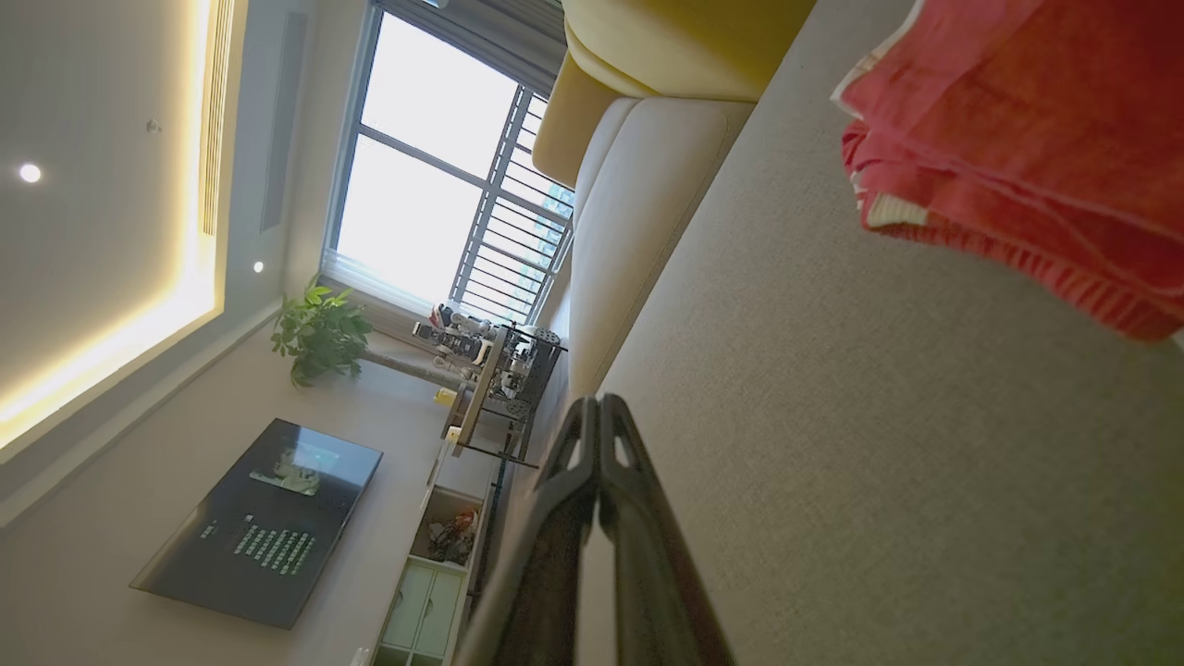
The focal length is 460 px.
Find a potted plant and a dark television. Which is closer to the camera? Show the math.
Potted plant: pixel (318, 338), depth ≈ 349.6 cm
Dark television: pixel (260, 519), depth ≈ 250.4 cm
Depths: 250.4 < 349.6
Closer to the camera: dark television
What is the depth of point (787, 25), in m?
0.50
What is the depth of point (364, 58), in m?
3.45
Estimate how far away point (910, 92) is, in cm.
12.6
